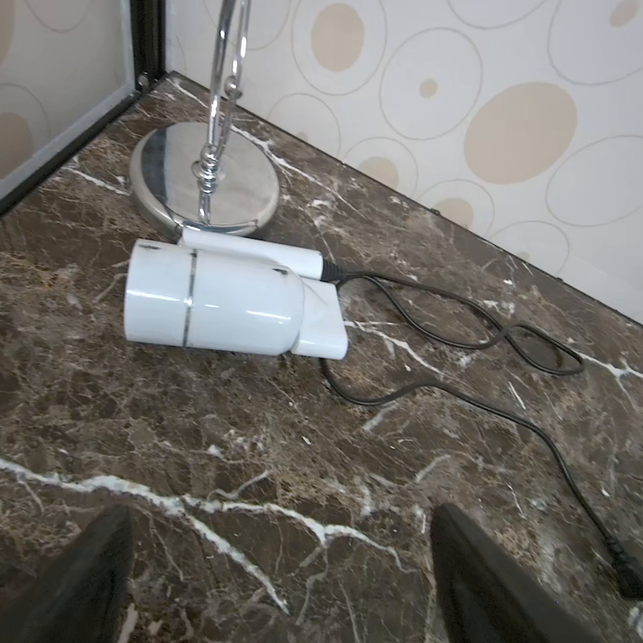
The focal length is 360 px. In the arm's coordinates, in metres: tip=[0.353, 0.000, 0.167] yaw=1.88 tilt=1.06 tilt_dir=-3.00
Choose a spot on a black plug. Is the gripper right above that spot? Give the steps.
Black plug: pixel (638, 583)
Going straight down, the gripper lands at: (205, 547)
Offset right in the image ≈ 0.327 m
Offset up in the image ≈ -0.021 m
Image right, in the arm's axes = (cos(yaw), sin(yaw)) = (cos(1.88), sin(1.88)) = (-0.304, 0.953)
Image up, in the arm's axes = (-sin(yaw), cos(yaw)) = (-0.953, -0.304)
Move = offset right · image right + offset up · image up = 0.327 · (-0.304, 0.953) + (-0.021) · (-0.953, -0.304) = (-0.079, 0.318) m
New position = tip + move = (0.353, 0.000) + (-0.079, 0.318) = (0.274, 0.318) m
Distance to move = √((-0.079)² + 0.318²) = 0.328 m
Lined up (within 0.02 m)? 0.328 ≥ 0.02, so no
